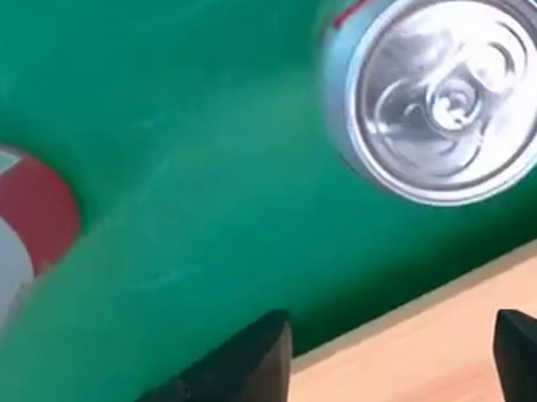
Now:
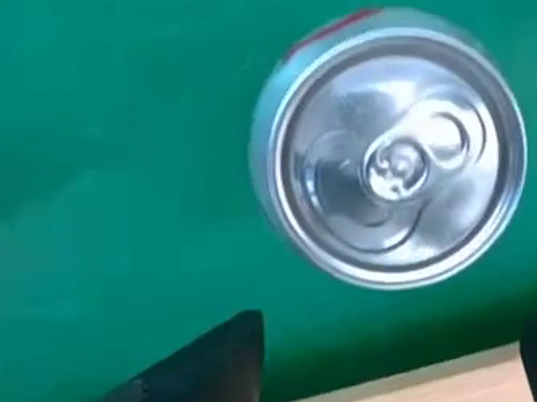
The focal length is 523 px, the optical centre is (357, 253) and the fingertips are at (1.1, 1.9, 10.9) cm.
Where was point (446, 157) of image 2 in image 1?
[495, 81]
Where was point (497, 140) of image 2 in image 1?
out of view
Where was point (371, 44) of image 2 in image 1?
[415, 0]
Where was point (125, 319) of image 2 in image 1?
[229, 275]
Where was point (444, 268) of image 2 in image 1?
[510, 175]
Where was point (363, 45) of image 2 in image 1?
[409, 3]
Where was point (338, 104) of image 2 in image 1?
[395, 58]
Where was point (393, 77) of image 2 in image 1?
[438, 22]
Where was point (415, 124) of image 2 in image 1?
[464, 59]
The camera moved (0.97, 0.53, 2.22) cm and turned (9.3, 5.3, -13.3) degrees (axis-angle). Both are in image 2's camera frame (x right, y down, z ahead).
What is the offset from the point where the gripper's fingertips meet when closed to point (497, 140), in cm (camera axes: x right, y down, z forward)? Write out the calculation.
In image 1: out of view, so can't triangulate
Depth: about 11.5 cm
Right of the camera = (x - centre x) * depth / focal length = (497 - 357) * 11.5 / 523 = 3.1 cm
Down from the camera = (y - centre y) * depth / focal length = (140 - 253) * 11.5 / 523 = -2.5 cm
Offset = (right, down, depth) - fingertips = (3.1, -2.5, 11.5) - (1.1, 1.9, 10.9) = (2.0, -4.4, 0.6) cm
If I closed now, would that point be between the fingertips? no
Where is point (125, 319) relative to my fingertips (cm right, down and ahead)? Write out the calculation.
In image 1: (229, 275)
Lens distortion: small
With the camera's turn undone = (229, 275) rotated by (-9.3, -5.3, 13.3) degrees = (162, 325)
Disparity in x = 162 - 125 = 37 px
Pixels from centre = 162 - 357 = -195 px
Depth = (focal length * move right - pixels from centre * move ahead) / disparity = (523 * 0.97 - (-195) * 2.22) / 37 = (507.31 - (-432.9)) / 37 = 940.21 / 37 = 25.4 cm
Right of the camera = (x - centre x) * depth / focal length = (125 - 357) * 25.4 / 523 = -11.3 cm
Down from the camera = (y - centre y) * depth / focal length = (319 - 253) * 25.4 / 523 = 3.2 cm
Offset = (right, down, depth) - fingertips = (-11.3, 3.2, 25.4) - (1.1, 1.9, 10.9) = (-12.4, 1.3, 14.5) cm
If I closed now, would that point be between the fingertips? no
